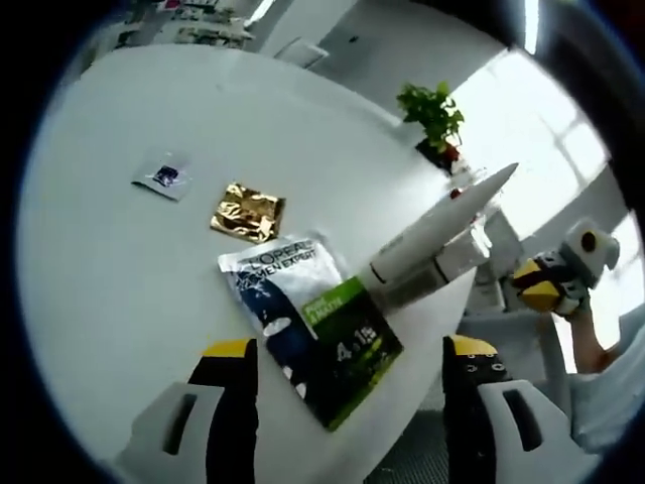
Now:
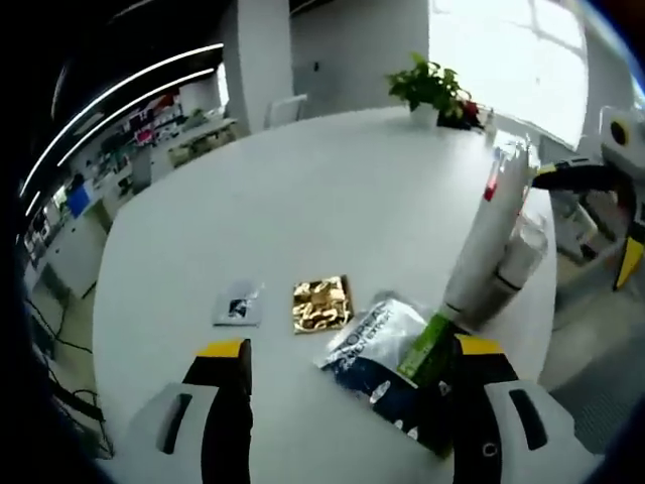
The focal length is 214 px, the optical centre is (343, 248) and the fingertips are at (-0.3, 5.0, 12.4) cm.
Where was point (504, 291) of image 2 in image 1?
[433, 279]
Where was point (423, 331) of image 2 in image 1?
[337, 285]
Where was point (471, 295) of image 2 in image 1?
[399, 270]
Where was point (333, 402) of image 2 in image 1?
[223, 312]
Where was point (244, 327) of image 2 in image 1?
[162, 197]
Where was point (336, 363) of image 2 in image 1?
[240, 274]
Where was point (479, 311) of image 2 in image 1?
[397, 291]
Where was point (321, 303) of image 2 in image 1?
[249, 211]
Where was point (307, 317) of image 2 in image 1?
[230, 217]
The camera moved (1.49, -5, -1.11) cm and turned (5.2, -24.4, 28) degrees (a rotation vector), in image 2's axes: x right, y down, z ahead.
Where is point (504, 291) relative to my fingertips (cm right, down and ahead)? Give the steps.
In image 1: (433, 279)
Lens distortion: too large to triangulate
Estimated depth ≈ 13.2 cm
Right of the camera ≈ 12.8 cm
Down from the camera ≈ 3.4 cm
From the fingertips = (right, down, depth) − fingertips = (12.8, 3.4, 13.2) − (-0.3, 5.0, 12.4) = (13.1, -1.6, 0.8) cm
Would the fingertips close on that exact spot? no
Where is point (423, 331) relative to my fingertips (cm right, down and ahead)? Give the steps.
In image 1: (337, 285)
Lens distortion: too large to triangulate
Estimated depth ≈ 18.5 cm
Right of the camera ≈ 7.8 cm
Down from the camera ≈ 8.0 cm
From the fingertips = (right, down, depth) − fingertips = (7.8, 8.0, 18.5) − (-0.3, 5.0, 12.4) = (8.1, 3.0, 6.1) cm
Would the fingertips close on that exact spot? no
